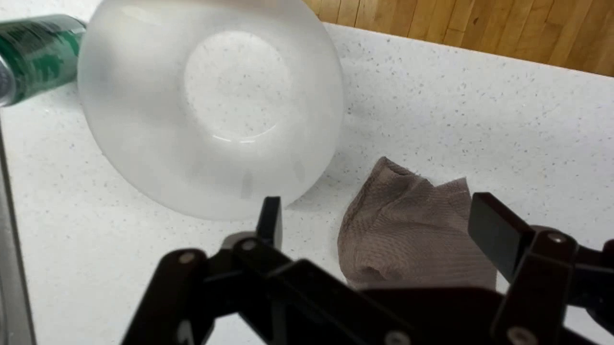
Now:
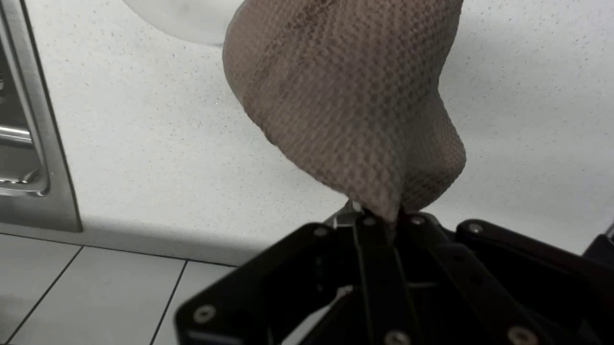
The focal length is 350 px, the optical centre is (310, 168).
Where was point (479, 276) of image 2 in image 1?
on the gripper
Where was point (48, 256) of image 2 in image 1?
out of view
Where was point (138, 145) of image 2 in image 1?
[124, 302]
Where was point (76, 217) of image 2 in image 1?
out of view
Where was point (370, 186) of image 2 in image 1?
moved
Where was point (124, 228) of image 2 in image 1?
out of view
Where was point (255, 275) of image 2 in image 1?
on the gripper
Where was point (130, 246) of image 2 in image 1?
out of view
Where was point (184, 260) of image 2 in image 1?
out of view
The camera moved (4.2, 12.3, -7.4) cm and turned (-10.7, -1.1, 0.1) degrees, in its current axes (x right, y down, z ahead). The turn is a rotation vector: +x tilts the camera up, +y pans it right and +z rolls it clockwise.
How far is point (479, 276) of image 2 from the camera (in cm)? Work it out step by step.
Same point in image 1: it moves with the camera, so can't triangulate
Depth ≈ 8.8 cm
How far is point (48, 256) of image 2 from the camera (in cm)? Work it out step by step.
Same point in image 1: out of view, so can't triangulate
Depth ≈ 65.7 cm
